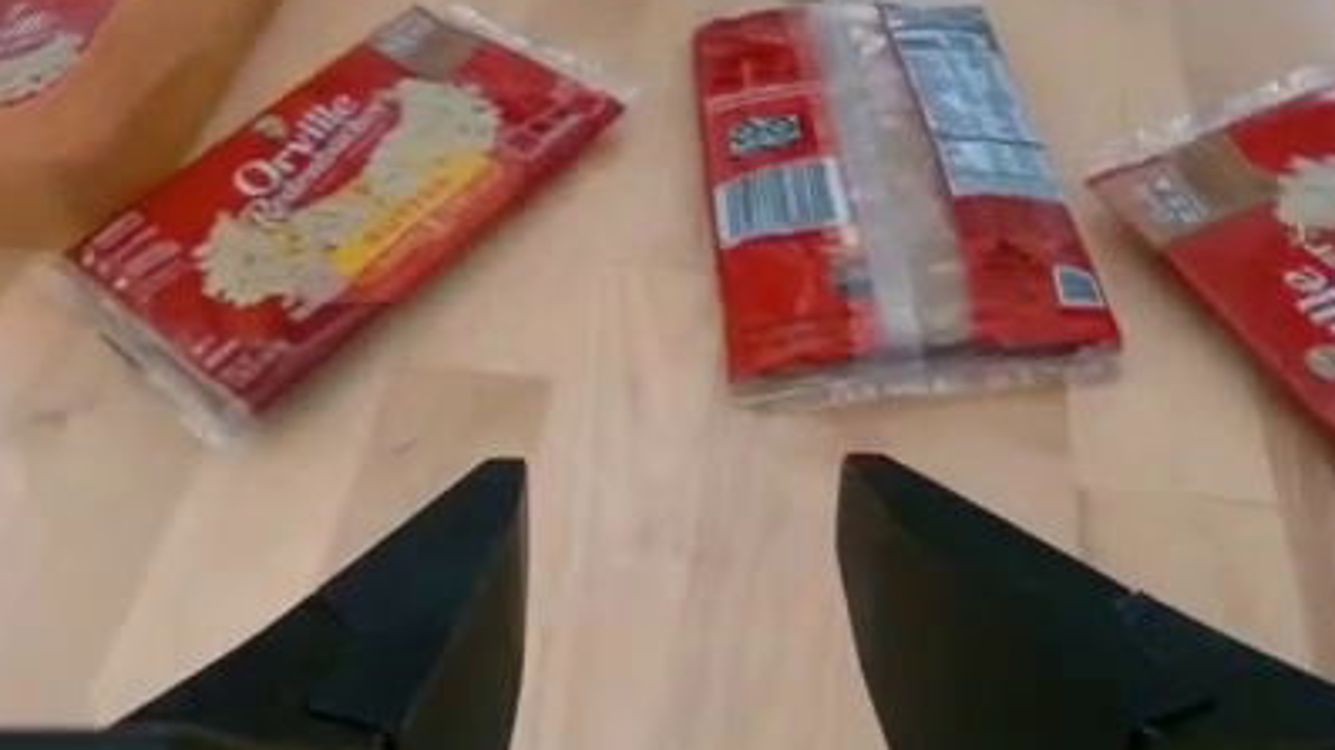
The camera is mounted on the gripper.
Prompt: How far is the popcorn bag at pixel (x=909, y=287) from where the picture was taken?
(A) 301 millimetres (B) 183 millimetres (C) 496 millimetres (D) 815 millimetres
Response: (A) 301 millimetres

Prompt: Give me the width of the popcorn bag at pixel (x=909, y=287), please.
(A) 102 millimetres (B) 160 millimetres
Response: (A) 102 millimetres

